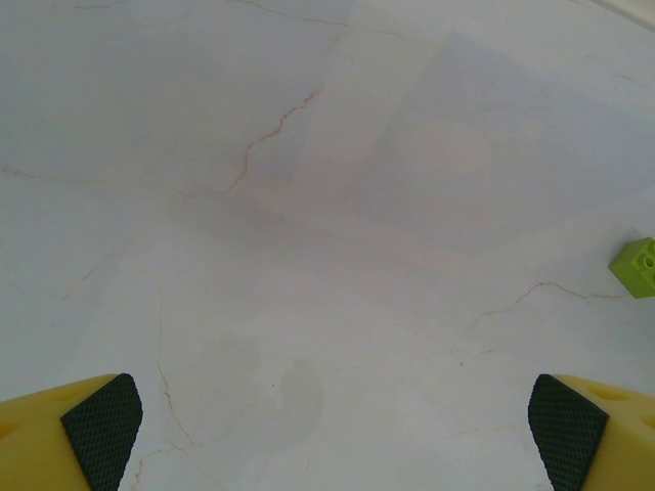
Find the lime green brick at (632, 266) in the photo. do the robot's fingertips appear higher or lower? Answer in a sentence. In the photo, the robot's fingertips appear lower than the lime green brick at (632, 266).
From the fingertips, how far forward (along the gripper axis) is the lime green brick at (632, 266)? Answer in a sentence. The along-axis distance from the fingertips to the lime green brick at (632, 266) works out to 183 mm.
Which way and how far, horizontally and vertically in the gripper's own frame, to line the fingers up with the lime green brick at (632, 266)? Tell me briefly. Move 216 mm right and 66 mm down.
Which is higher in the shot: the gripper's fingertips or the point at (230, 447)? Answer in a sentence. In the shot, the gripper's fingertips appear higher than the point at (230, 447).
